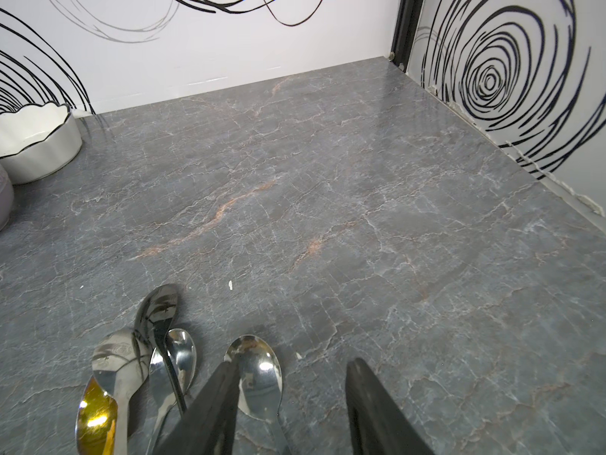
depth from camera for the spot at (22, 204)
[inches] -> About 11.9 inches.
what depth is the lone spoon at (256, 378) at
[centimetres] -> About 17.8 centimetres.
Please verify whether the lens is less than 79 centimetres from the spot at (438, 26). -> Yes.
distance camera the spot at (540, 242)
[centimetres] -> About 24.0 centimetres.
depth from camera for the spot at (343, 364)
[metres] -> About 0.186 metres.
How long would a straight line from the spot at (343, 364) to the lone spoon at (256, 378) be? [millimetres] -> About 63 millimetres.
